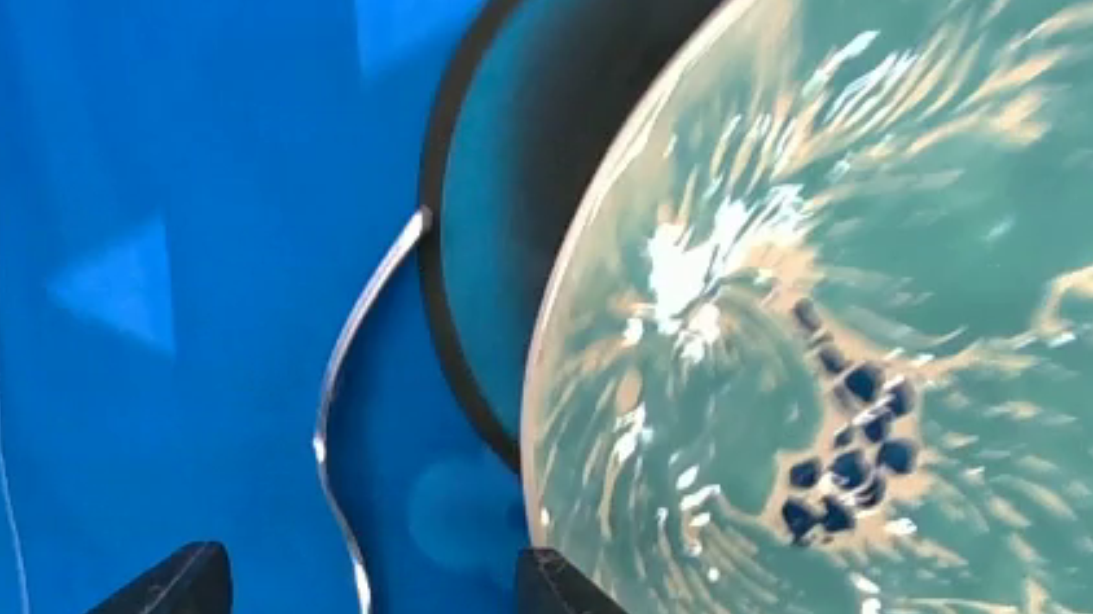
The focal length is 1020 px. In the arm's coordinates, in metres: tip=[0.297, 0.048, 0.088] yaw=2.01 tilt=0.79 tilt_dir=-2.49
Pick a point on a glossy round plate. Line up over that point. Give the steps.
Glossy round plate: at (889, 379)
Spot straight below the gripper: (460, 486)
Error right in the image ≈ 0.085 m
Error up in the image ≈ 0.025 m
Image right, in the arm's axes = (cos(yaw), sin(yaw)) = (cos(2.01), sin(2.01)) = (-0.425, 0.905)
Image up, in the arm's axes = (-sin(yaw), cos(yaw)) = (-0.905, -0.425)
Move = error right * image right + error up * image up = 0.085 * (-0.425, 0.905) + 0.025 * (-0.905, -0.425) = (-0.059, 0.066) m
New position = tip + move = (0.297, 0.048) + (-0.059, 0.066) = (0.238, 0.114) m
Distance to move = sqrt((-0.059)^2 + 0.066^2) = 0.089 m
Already lined up (within 0.02 m)? 0.089 >= 0.02, so no
